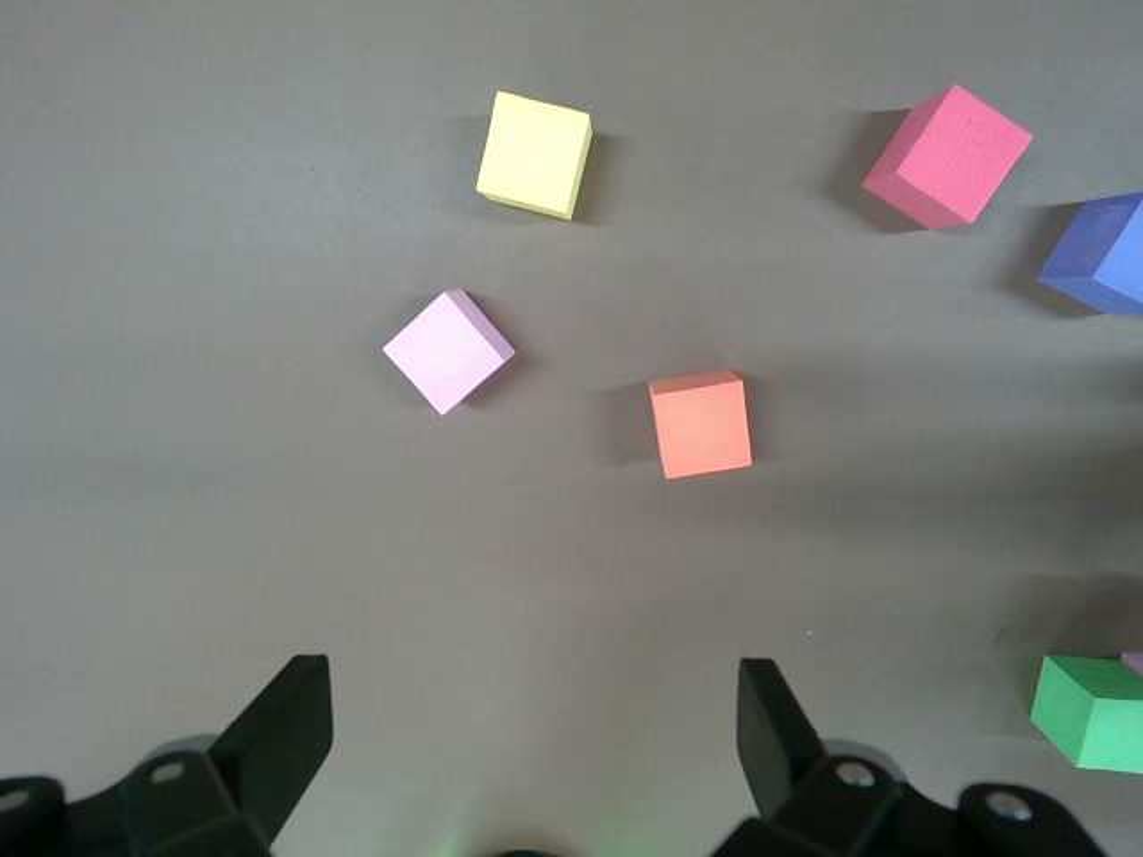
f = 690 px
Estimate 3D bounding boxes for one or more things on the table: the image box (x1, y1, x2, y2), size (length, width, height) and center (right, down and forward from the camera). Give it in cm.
pink cube: [863, 86, 1032, 229]; [6.9, 6.6, 6.2]; [24.0, -17.6, 45.7] cm

